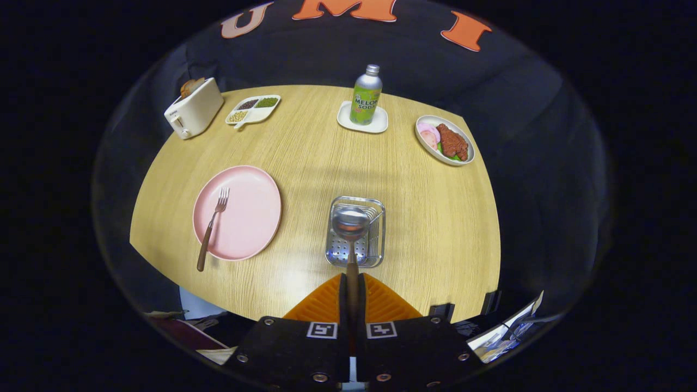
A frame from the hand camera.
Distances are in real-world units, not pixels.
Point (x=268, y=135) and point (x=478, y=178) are 575 mm apart.
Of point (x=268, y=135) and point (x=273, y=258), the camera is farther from point (x=268, y=135).
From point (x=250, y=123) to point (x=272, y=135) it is 111 mm.
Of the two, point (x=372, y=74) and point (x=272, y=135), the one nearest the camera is point (x=372, y=74).
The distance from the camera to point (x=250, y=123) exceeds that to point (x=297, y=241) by 94 mm.
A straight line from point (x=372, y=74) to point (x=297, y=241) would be 406 mm long.
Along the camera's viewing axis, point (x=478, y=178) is 405 mm out.
